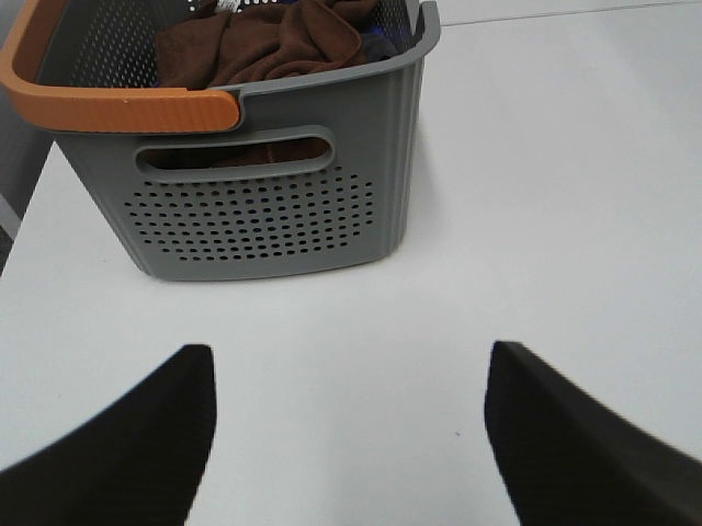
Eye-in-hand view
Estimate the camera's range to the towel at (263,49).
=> About 47.3 centimetres.
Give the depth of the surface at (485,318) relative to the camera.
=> About 42.2 centimetres.
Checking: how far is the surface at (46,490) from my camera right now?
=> About 6.6 centimetres.
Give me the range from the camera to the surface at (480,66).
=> About 64.1 centimetres.
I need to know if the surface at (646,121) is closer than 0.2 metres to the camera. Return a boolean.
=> False
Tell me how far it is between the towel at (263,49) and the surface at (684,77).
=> About 46.7 centimetres.
